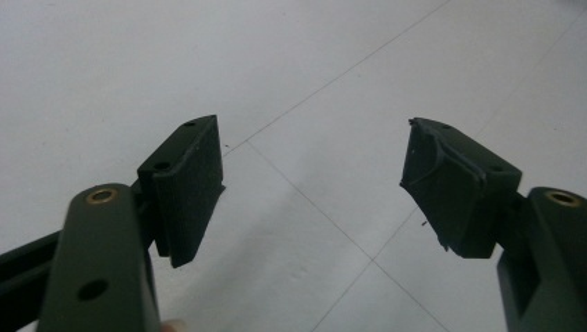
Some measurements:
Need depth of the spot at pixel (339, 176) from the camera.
around 16.6 centimeters
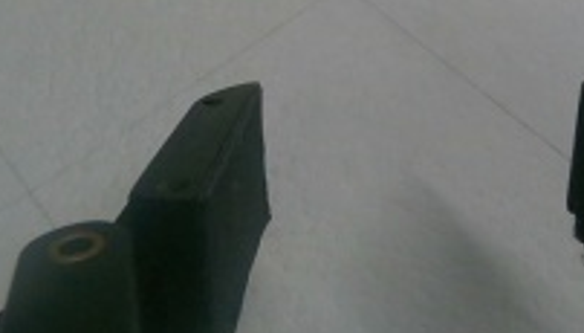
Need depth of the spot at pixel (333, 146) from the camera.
around 14.8 centimeters
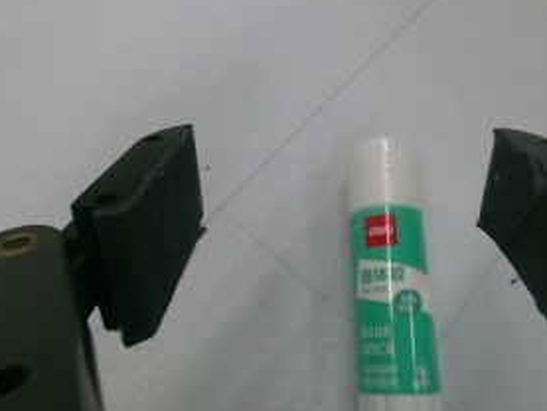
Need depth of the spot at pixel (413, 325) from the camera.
around 12.4 centimeters
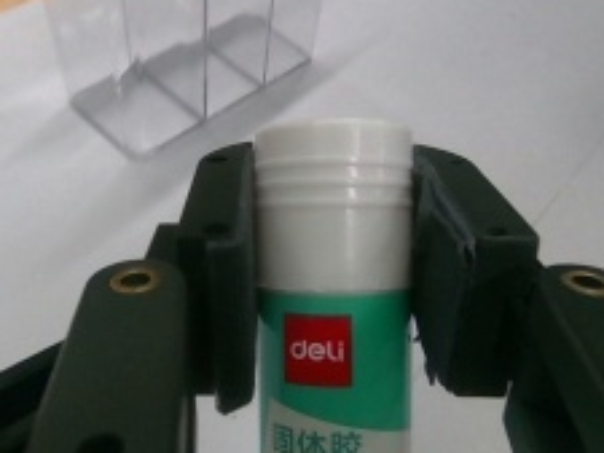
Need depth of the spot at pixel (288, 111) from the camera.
around 30.9 centimeters
